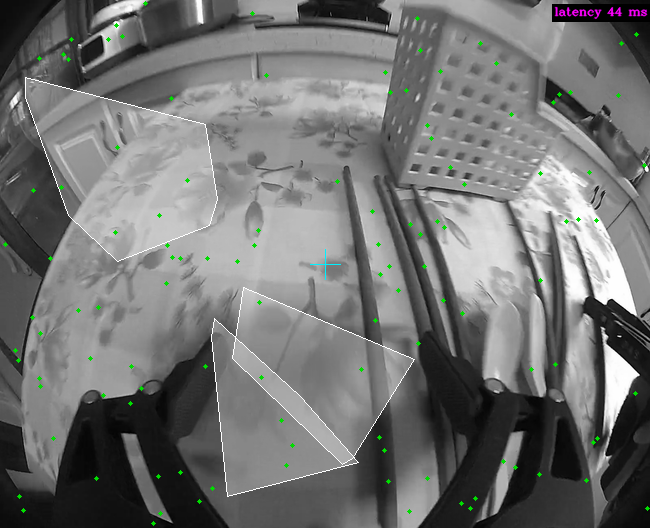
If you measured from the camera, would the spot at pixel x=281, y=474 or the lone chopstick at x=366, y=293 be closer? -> It's the spot at pixel x=281, y=474.
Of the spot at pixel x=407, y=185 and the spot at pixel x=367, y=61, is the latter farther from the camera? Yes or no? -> Yes.
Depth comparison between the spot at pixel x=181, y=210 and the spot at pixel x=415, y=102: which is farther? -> The spot at pixel x=181, y=210 is the more distant one.
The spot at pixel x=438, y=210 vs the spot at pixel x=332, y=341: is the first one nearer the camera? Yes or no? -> No.
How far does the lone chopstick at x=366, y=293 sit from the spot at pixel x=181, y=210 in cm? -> Around 15.2 cm.
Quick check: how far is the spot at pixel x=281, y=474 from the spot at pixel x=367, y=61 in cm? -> roughly 49.8 cm
